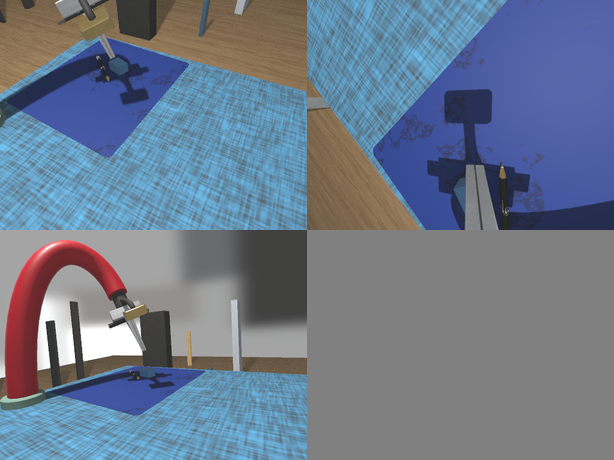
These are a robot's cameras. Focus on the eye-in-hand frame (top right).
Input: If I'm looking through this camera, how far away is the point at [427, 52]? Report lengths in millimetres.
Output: 209 millimetres
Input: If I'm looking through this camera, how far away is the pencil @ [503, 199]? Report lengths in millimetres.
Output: 190 millimetres
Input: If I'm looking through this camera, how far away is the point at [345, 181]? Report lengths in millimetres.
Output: 1356 millimetres
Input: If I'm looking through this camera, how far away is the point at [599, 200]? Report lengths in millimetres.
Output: 162 millimetres
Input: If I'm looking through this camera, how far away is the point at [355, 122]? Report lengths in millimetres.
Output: 283 millimetres
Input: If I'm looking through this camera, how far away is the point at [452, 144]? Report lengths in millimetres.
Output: 216 millimetres
